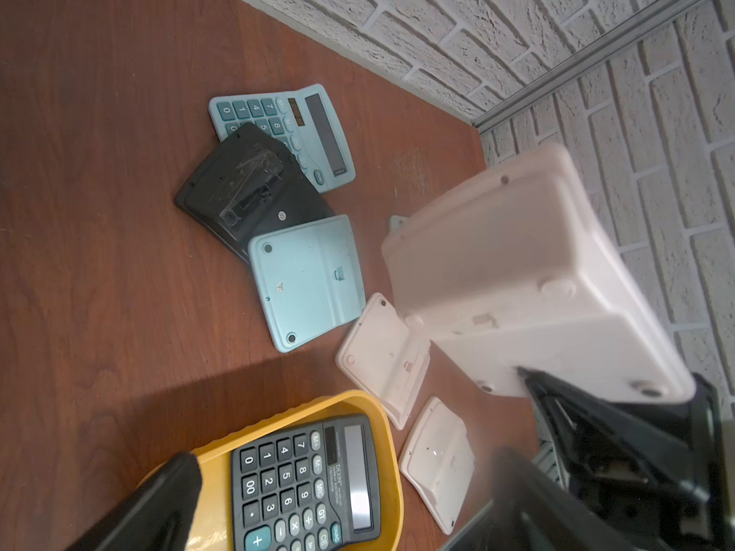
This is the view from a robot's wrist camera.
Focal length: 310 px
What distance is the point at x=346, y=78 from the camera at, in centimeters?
Maybe 48.8 cm.
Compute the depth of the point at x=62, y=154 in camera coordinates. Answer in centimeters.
Maybe 23.9 cm.
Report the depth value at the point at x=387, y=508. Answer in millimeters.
I'd estimate 329 mm.
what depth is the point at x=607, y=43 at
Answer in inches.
24.5 in from the camera.
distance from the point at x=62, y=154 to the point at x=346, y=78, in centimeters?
They're about 38.2 cm apart.
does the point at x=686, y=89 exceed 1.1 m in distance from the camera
No
